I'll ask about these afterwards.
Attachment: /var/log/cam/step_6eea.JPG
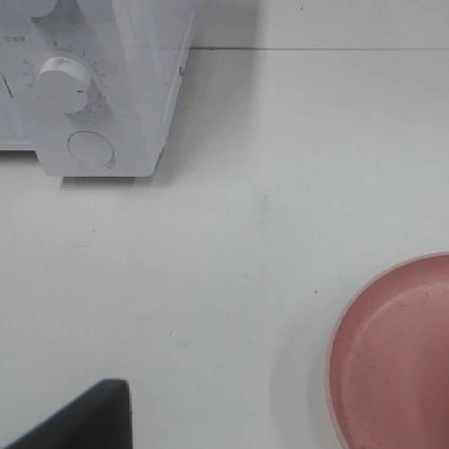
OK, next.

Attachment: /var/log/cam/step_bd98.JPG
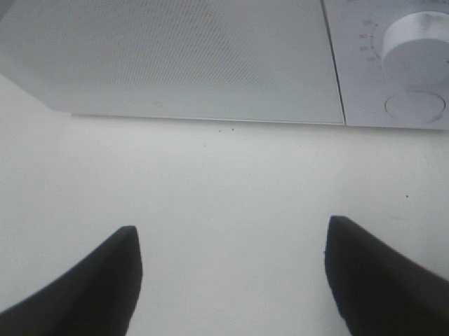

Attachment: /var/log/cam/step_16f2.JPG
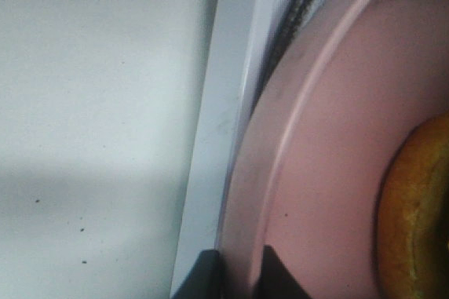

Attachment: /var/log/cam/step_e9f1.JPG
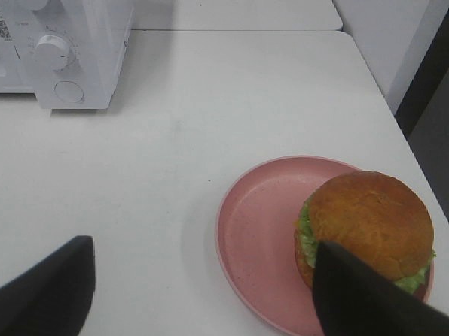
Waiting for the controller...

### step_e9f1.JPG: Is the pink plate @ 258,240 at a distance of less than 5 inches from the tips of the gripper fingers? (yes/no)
No.

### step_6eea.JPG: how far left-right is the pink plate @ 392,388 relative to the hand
For the pink plate @ 392,388: 2.2 inches to the right.

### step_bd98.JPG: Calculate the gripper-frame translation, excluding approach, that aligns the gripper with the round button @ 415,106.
Move 4.8 inches to the right and 0.8 inches up to align with the round button @ 415,106.

